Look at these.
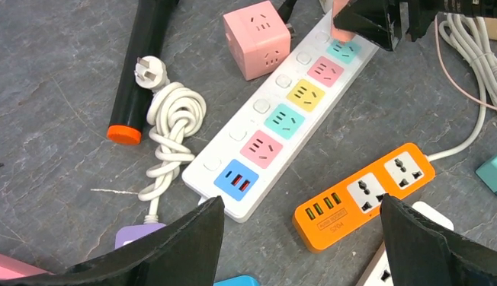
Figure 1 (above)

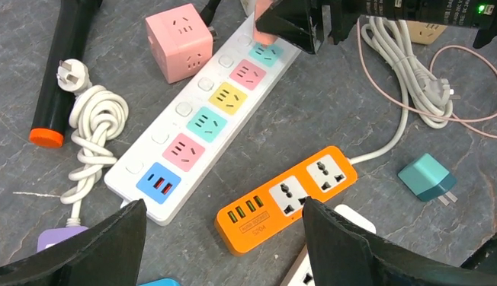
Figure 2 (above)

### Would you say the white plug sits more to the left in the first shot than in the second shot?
no

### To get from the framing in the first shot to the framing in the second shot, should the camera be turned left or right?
right

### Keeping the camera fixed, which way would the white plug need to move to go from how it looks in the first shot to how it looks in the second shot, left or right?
left

